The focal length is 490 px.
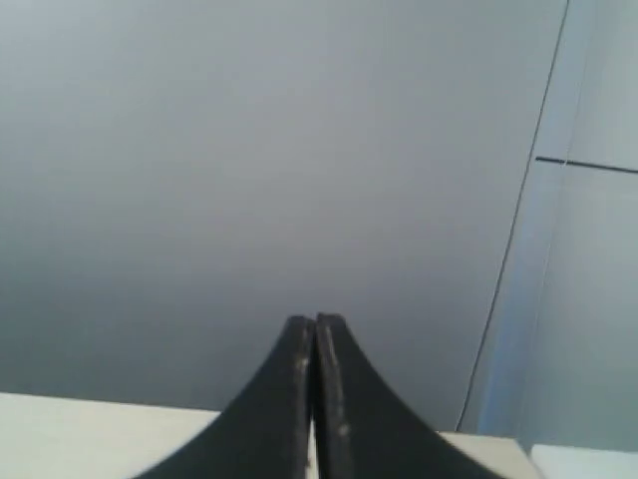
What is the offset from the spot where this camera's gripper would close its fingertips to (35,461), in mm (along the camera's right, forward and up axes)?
(-304, 414, -230)

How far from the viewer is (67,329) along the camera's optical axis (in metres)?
0.93

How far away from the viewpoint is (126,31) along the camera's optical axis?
833 millimetres

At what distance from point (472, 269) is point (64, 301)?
75.6cm

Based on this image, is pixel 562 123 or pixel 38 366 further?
pixel 38 366

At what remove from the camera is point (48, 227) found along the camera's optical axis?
0.90 meters

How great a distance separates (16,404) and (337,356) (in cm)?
68.8

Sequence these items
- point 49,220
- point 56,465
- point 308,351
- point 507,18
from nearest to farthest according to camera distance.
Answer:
point 308,351
point 56,465
point 507,18
point 49,220

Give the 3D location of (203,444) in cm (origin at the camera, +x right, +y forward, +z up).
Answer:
(-1.5, 6.6, -3.0)

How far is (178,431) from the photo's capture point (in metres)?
0.62

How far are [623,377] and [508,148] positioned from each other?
464mm

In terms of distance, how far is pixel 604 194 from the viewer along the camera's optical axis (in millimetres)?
845

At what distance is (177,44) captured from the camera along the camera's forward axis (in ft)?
2.74

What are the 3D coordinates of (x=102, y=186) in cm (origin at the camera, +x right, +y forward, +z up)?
(-38.6, 88.7, 5.7)

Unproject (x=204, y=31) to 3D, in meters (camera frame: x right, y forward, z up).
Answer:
(-0.189, 0.829, 0.313)

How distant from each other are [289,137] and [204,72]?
180mm

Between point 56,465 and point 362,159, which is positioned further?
point 362,159

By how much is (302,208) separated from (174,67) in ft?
1.06

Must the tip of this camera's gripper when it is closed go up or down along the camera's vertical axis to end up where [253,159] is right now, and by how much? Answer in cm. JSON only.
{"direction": "up", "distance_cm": 13.6}

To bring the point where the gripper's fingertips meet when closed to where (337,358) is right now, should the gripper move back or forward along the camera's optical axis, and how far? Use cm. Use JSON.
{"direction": "back", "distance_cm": 2.7}

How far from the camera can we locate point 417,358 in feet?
3.03

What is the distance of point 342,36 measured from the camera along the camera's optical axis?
82.5cm

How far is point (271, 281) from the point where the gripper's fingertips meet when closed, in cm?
79.8

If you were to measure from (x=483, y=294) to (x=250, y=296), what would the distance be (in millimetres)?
428

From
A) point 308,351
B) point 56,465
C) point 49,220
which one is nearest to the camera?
point 308,351

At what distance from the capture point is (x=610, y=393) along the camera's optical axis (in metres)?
0.90

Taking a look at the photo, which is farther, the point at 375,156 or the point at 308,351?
the point at 375,156
